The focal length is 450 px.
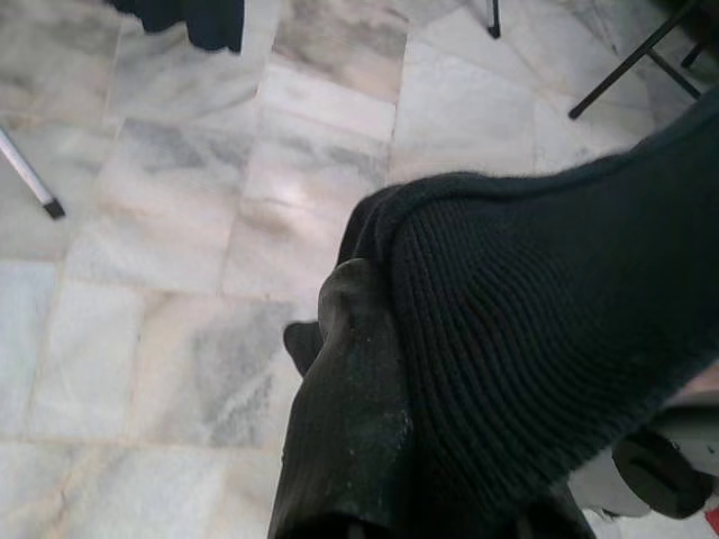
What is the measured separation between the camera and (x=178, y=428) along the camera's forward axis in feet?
2.246

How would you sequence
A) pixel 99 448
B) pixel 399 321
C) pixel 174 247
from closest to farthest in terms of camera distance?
pixel 399 321, pixel 99 448, pixel 174 247

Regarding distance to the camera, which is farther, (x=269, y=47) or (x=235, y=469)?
(x=269, y=47)

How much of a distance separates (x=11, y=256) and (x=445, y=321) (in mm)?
910

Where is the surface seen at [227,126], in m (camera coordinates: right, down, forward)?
(-0.273, -0.297, 0.911)

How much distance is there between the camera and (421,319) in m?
0.067

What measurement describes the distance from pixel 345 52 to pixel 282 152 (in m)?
0.319

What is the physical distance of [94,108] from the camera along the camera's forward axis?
0.890 meters

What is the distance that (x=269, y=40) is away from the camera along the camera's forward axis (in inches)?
40.13

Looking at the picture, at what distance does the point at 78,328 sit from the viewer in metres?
0.720

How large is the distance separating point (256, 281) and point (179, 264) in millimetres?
137

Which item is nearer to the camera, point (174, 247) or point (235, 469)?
point (235, 469)

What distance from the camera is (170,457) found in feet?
2.196

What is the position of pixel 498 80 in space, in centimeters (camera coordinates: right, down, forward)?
(31.8, -45.3, 105.8)

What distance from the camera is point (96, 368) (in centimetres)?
70.1

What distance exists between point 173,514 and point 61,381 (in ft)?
0.874

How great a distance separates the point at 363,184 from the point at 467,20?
577 millimetres

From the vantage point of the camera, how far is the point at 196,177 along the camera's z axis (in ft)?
2.807

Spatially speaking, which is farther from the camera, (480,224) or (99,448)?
(99,448)

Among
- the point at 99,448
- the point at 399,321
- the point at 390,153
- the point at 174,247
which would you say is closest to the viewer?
the point at 399,321

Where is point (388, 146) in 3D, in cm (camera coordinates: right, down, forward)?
(5.3, -26.3, 94.2)

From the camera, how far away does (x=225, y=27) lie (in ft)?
2.556

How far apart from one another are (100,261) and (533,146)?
88.9 cm
